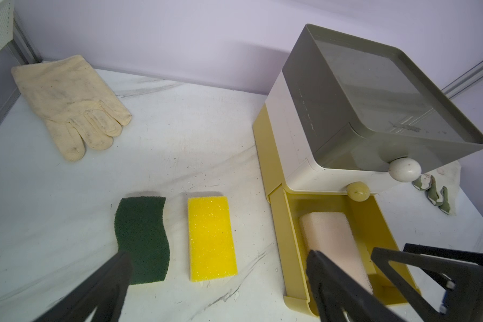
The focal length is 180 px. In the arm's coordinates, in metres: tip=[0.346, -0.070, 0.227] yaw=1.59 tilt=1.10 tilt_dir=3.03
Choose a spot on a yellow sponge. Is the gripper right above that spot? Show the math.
Yellow sponge: at (212, 245)
Going straight down, the gripper lands at: (188, 281)
Error right in the image ≈ 0.031 m
Error up in the image ≈ 0.043 m
Image right, in the arm's axes = (cos(yaw), sin(yaw)) = (cos(1.59), sin(1.59)) = (-0.019, 1.000)
Image up, in the arm's axes = (-sin(yaw), cos(yaw)) = (-1.000, -0.019)
Move = error right * image right + error up * image up = 0.031 * (-0.019, 1.000) + 0.043 * (-1.000, -0.019) = (-0.044, 0.030) m
Goal = tip + move = (0.346, -0.070) + (-0.044, 0.030) = (0.302, -0.040) m
Length of the move = sqrt((-0.044)^2 + 0.030^2) = 0.053 m
Lined up (within 0.02 m)? 0.053 >= 0.02, so no
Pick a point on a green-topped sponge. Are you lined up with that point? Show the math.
Green-topped sponge: at (140, 233)
Going straight down, the gripper lands at: (188, 281)
Error right in the image ≈ -0.075 m
Error up in the image ≈ 0.054 m
Image right, in the arm's axes = (cos(yaw), sin(yaw)) = (cos(1.59), sin(1.59)) = (-0.019, 1.000)
Image up, in the arm's axes = (-sin(yaw), cos(yaw)) = (-1.000, -0.019)
Move = error right * image right + error up * image up = -0.075 * (-0.019, 1.000) + 0.054 * (-1.000, -0.019) = (-0.053, -0.076) m
Goal = tip + move = (0.346, -0.070) + (-0.053, -0.076) = (0.293, -0.146) m
Length of the move = sqrt((-0.053)^2 + (-0.076)^2) = 0.093 m
Lined up (within 0.02 m)? 0.093 >= 0.02, so no
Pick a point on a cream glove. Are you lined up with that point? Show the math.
Cream glove: at (68, 96)
Going straight down, the gripper lands at: (188, 281)
Error right in the image ≈ -0.265 m
Error up in the image ≈ 0.289 m
Image right, in the arm's axes = (cos(yaw), sin(yaw)) = (cos(1.59), sin(1.59)) = (-0.019, 1.000)
Image up, in the arm's axes = (-sin(yaw), cos(yaw)) = (-1.000, -0.019)
Move = error right * image right + error up * image up = -0.265 * (-0.019, 1.000) + 0.289 * (-1.000, -0.019) = (-0.284, -0.270) m
Goal = tip + move = (0.346, -0.070) + (-0.284, -0.270) = (0.062, -0.340) m
Length of the move = sqrt((-0.284)^2 + (-0.270)^2) = 0.392 m
Lined up (within 0.02 m)? 0.392 >= 0.02, so no
